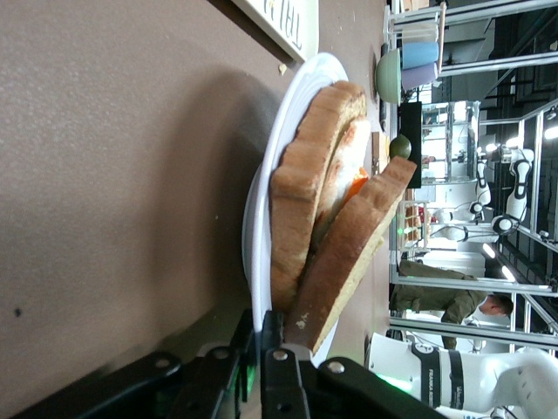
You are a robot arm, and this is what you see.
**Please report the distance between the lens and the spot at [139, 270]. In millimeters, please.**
125 millimeters

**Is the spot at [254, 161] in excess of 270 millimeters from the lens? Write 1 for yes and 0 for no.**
0

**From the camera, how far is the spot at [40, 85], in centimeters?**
9.1 centimeters

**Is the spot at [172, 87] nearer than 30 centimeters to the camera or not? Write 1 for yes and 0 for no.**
1

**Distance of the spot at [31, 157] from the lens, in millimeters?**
89 millimeters

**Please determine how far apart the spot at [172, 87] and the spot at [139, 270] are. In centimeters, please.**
7.6 centimeters

